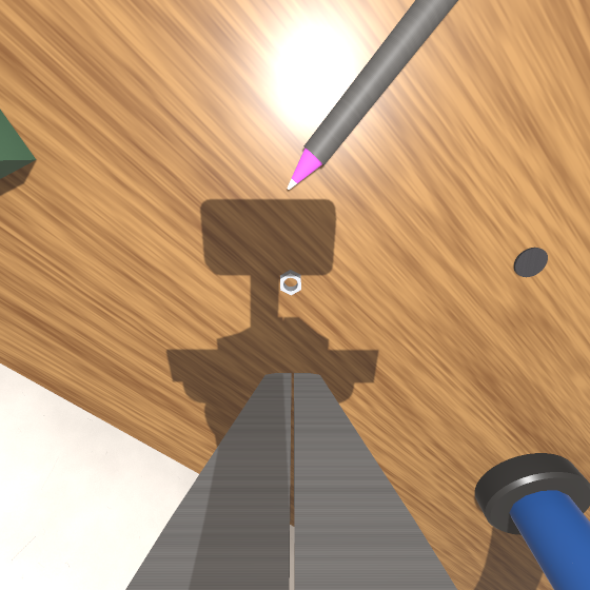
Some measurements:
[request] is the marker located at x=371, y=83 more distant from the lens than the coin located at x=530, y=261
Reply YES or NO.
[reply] NO
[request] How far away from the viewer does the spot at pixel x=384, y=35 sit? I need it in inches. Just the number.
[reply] 5.3
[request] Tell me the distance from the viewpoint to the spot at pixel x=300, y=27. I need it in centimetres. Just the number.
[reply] 13.5
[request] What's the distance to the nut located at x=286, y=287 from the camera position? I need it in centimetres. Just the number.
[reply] 18.6
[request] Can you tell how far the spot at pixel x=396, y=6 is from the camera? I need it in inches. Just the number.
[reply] 5.2
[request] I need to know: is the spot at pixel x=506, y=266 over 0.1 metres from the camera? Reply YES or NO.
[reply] YES
